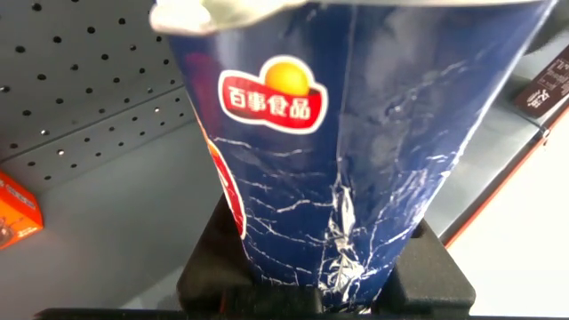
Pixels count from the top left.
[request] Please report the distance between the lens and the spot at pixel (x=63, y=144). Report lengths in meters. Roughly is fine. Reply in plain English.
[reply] Along the camera's viewing axis, the spot at pixel (x=63, y=144) is 0.28 m out.
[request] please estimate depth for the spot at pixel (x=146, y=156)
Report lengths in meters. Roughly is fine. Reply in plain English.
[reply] The camera is separated from the spot at pixel (x=146, y=156) by 0.34 m.
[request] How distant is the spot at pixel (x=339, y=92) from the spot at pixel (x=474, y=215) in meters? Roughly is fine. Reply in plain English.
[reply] The vector from the spot at pixel (x=474, y=215) to the spot at pixel (x=339, y=92) has a length of 0.35 m.
